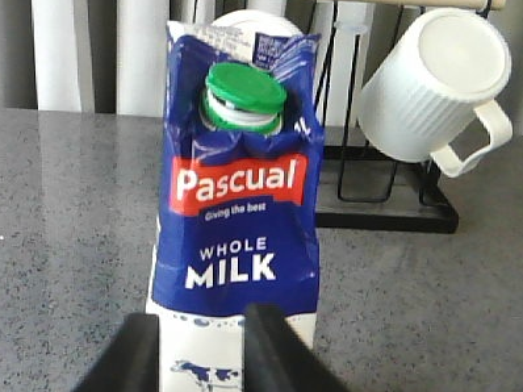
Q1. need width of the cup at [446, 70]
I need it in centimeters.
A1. About 9.8 cm

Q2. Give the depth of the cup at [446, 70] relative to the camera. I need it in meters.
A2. About 0.437 m

